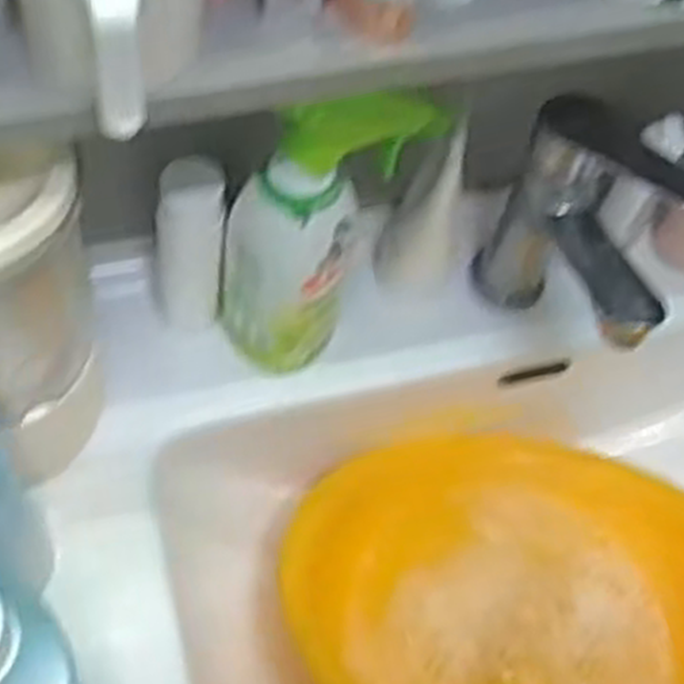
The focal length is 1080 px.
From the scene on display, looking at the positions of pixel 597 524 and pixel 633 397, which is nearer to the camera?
pixel 597 524

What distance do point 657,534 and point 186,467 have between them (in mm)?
329

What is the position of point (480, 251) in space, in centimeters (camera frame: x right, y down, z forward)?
(9.5, -6.3, 74.6)

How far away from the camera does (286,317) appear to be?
64.4cm

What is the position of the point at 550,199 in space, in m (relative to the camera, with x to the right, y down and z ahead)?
(0.124, -0.085, 0.646)

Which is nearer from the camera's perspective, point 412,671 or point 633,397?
point 412,671

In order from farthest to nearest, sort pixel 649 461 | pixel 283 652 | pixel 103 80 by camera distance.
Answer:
pixel 649 461 > pixel 283 652 > pixel 103 80

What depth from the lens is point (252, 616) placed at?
0.718 m

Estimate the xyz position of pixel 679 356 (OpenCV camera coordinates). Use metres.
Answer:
(0.290, 0.012, 0.956)

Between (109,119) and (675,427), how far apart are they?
2.340 feet

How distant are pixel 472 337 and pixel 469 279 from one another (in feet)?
0.132

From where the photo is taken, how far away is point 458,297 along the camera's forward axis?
0.749 m

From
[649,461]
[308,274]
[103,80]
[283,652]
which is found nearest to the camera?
[103,80]

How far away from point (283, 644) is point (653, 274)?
363 millimetres

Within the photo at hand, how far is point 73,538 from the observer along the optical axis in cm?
67.9

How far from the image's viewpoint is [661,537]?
765 mm

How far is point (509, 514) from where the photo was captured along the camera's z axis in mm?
772

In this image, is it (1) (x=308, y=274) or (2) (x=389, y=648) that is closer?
(1) (x=308, y=274)

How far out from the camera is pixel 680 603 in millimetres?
744

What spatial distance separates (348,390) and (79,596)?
0.710ft

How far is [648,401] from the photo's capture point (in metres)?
0.976

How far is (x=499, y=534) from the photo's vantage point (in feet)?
2.525

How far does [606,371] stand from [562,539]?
0.838ft
